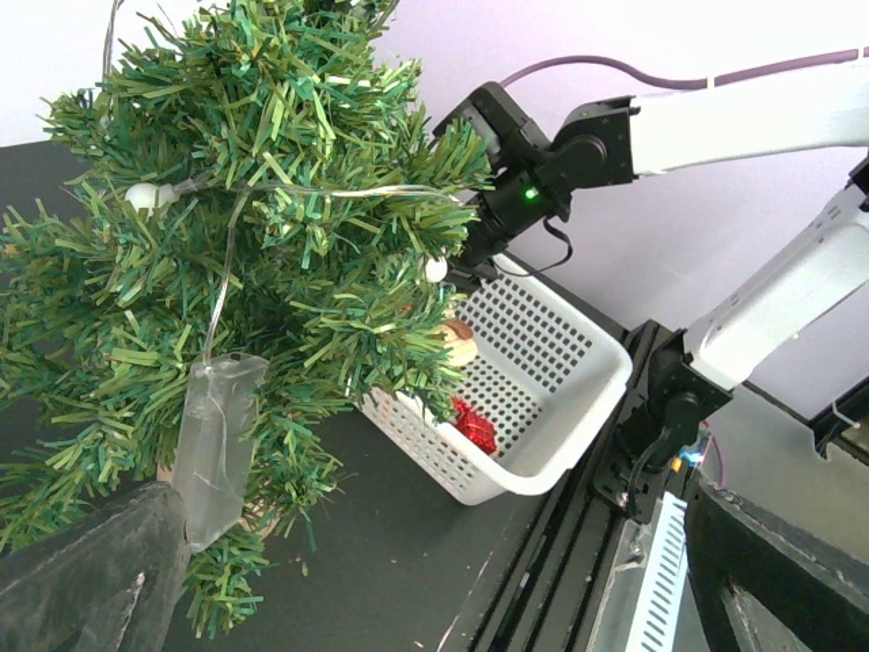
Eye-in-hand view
[request] Is the tree seen at (261, 102) right of the gripper or left of it?
[reply] left
[request] Would the jaws have to travel up or down in the wrist-cam image to be aimed directly at the tree seen at (261, 102)?
[reply] up
[request] Tell me the gap between the fingertips and the white bulb seen at (436, 265).
[reply] 6.2 inches
